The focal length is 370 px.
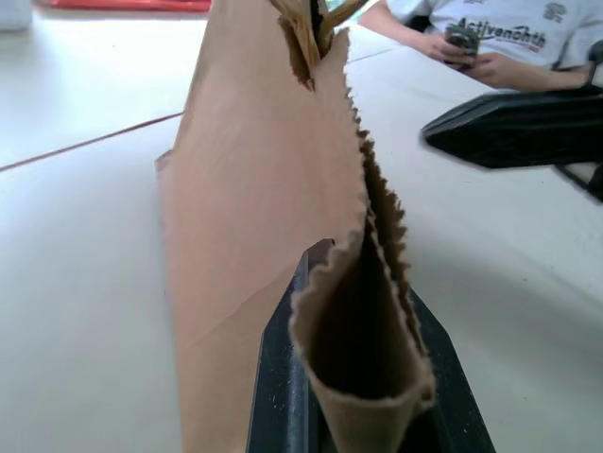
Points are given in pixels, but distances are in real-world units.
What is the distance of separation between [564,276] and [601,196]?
145mm

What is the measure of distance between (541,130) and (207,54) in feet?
0.533

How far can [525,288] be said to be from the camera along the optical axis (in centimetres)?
25.9

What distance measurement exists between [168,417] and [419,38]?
3.068ft

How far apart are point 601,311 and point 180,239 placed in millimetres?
289

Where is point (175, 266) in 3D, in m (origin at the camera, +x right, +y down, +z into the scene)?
(-0.063, 0.020, 0.185)

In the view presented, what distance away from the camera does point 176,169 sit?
0.219 meters

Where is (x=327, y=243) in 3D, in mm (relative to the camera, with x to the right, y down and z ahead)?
(6, 4, 85)

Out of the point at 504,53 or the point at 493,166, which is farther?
the point at 504,53

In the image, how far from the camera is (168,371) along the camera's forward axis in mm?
155

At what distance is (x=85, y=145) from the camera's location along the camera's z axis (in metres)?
0.249

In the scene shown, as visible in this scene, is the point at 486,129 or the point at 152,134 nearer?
the point at 486,129

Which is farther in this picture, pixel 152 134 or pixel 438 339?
pixel 152 134

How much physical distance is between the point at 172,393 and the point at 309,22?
0.465 feet

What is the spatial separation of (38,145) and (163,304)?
0.151 meters

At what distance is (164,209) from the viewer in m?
0.215

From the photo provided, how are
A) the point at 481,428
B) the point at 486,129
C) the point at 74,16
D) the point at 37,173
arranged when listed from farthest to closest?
the point at 74,16, the point at 37,173, the point at 486,129, the point at 481,428

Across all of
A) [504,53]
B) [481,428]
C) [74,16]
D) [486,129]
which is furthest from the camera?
[504,53]

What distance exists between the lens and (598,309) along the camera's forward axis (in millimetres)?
262

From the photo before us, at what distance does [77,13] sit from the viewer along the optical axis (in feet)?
1.308

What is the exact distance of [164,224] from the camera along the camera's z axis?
20.8cm

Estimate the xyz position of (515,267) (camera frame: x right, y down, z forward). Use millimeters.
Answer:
(158, 30, 274)

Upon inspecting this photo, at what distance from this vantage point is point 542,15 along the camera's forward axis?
2.717 feet
